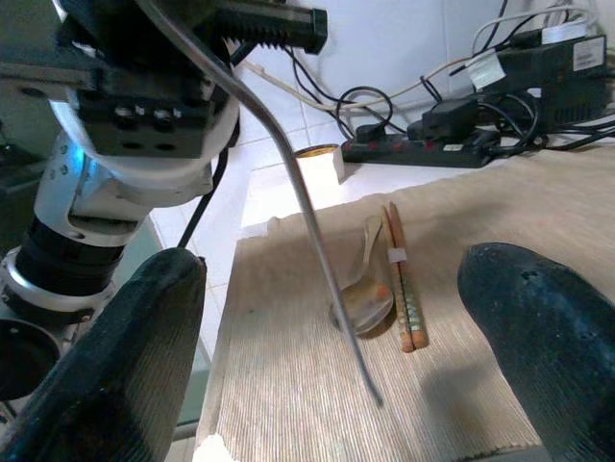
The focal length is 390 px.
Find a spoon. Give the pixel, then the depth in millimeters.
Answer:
[371,294], 273 millimeters

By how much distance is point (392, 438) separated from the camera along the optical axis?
171mm

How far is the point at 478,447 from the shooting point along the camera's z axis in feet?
0.520

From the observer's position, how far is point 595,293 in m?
0.067

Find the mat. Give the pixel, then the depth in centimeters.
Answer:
[451,376], 19.5 centimeters

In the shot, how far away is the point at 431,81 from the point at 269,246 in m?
0.469

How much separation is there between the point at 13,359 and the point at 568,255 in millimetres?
376

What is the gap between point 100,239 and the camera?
0.766 ft

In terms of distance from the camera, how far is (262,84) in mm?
691

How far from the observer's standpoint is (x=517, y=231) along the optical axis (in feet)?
1.026

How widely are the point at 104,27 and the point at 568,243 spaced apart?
308 millimetres

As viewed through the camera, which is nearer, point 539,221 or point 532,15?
point 539,221

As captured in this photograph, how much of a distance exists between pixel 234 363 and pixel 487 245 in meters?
0.195

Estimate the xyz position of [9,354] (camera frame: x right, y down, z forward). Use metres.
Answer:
(-0.190, 0.080, 0.243)

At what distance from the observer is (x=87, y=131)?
4.54 inches

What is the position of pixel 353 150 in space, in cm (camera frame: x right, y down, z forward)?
(7.3, -12.6, 62.9)

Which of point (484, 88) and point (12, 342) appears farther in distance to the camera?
point (484, 88)

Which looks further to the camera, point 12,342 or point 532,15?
point 532,15

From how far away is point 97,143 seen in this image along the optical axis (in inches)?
4.78
